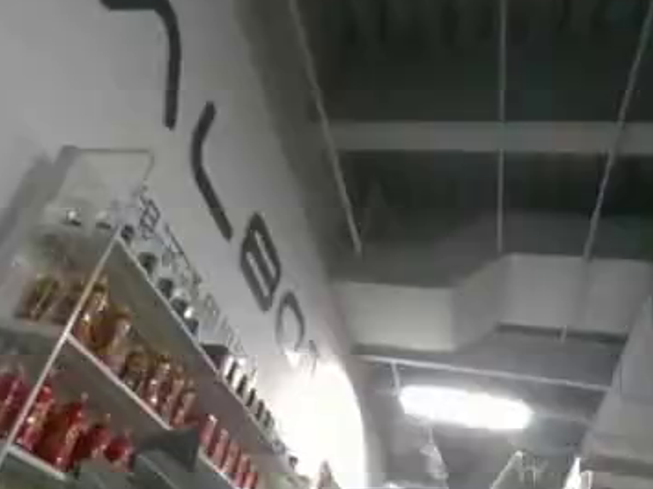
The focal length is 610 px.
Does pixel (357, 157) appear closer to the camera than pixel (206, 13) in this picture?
No

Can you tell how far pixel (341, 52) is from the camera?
4.62 metres

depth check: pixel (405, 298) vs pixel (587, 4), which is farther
Pixel (405, 298)

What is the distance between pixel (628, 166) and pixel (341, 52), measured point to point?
2.14 metres

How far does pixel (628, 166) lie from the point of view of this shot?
4.18 metres

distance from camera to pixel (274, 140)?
3.97 metres

